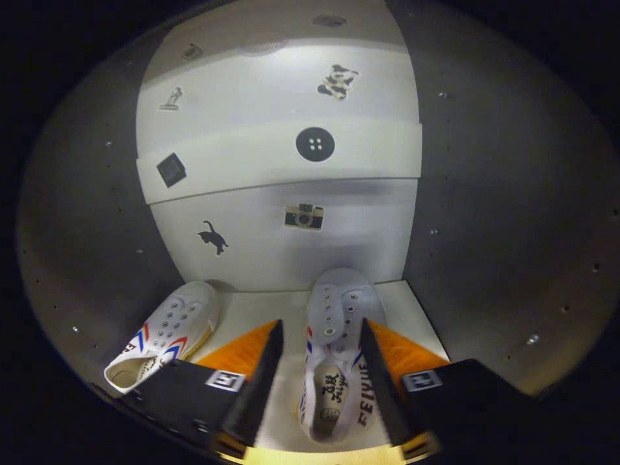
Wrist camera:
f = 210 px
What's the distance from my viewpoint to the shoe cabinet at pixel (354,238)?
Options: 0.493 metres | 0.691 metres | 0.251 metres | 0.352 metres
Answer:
0.251 metres
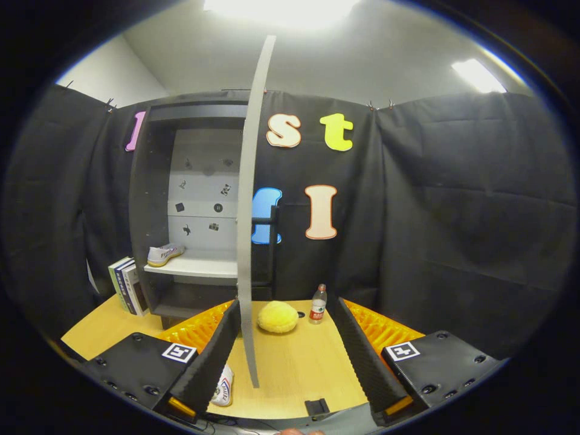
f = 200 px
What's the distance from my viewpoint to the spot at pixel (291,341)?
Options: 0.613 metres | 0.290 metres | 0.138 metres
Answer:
0.613 metres
